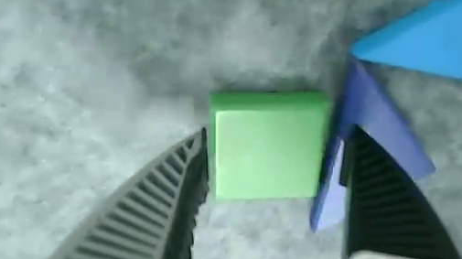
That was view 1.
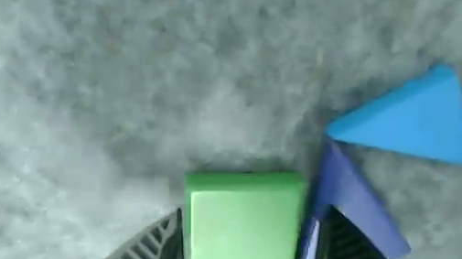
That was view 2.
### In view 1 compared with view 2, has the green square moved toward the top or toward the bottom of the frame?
toward the top

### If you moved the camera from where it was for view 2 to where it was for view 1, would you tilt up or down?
down

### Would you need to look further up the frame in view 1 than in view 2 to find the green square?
yes

